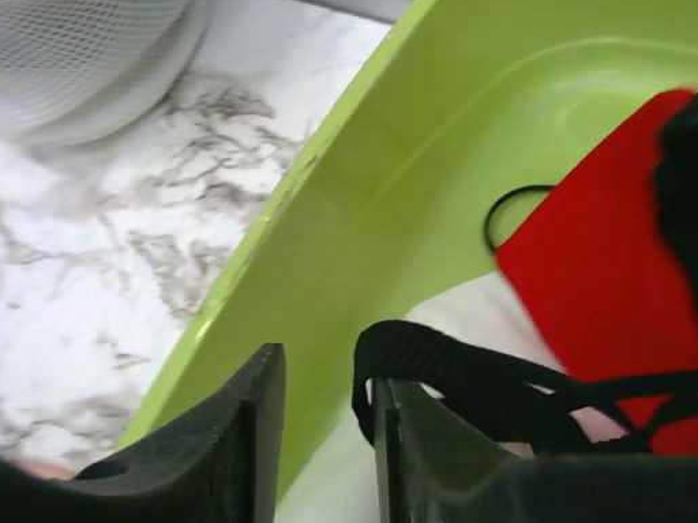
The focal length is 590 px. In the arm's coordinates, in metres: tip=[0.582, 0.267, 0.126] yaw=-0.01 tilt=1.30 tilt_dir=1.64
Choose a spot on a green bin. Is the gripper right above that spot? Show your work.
Green bin: pixel (411, 140)
Where the gripper would land: (404, 423)
Offset right in the picture ≈ 0.017 m
Offset up in the picture ≈ 0.102 m
Picture right, in the arm's axes = (cos(yaw), sin(yaw)) = (cos(-0.01), sin(-0.01)) = (1.000, -0.010)
Picture up, in the arm's axes = (-sin(yaw), cos(yaw)) = (0.010, 1.000)
Move = offset right · picture right + offset up · picture up = 0.017 · (1.000, -0.010) + 0.102 · (0.010, 1.000) = (0.018, 0.102) m
Goal = tip + move = (0.582, 0.267) + (0.018, 0.102) = (0.600, 0.369) m
Distance to move = √(0.018² + 0.102²) = 0.104 m
Lined up (within 0.02 m)? 0.104 ≥ 0.02, so no
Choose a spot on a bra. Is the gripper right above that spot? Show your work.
Bra: pixel (588, 292)
Where the gripper would land: (404, 423)
Offset right in the picture ≈ 0.075 m
Offset up in the picture ≈ 0.037 m
Picture right, in the arm's axes = (cos(yaw), sin(yaw)) = (cos(-0.01), sin(-0.01)) = (1.000, -0.010)
Picture up, in the arm's axes = (-sin(yaw), cos(yaw)) = (0.010, 1.000)
Move = offset right · picture right + offset up · picture up = 0.075 · (1.000, -0.010) + 0.037 · (0.010, 1.000) = (0.075, 0.036) m
Goal = tip + move = (0.582, 0.267) + (0.075, 0.036) = (0.657, 0.303) m
Distance to move = √(0.075² + 0.036²) = 0.083 m
Lined up (within 0.02 m)? 0.083 ≥ 0.02, so no
